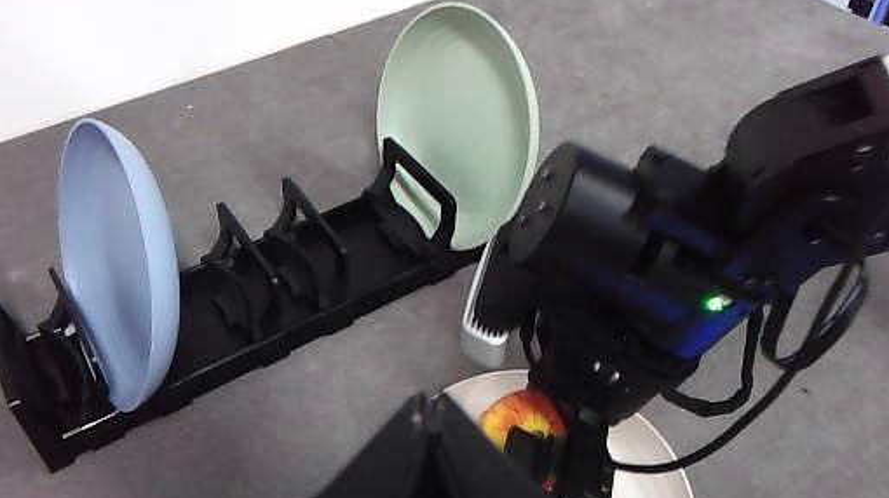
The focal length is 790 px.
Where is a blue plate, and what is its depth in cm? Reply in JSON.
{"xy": [115, 230], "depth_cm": 57.2}
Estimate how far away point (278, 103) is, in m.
0.85
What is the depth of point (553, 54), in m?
0.91
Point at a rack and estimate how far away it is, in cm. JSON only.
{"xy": [271, 293], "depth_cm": 58.0}
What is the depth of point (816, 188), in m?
0.28
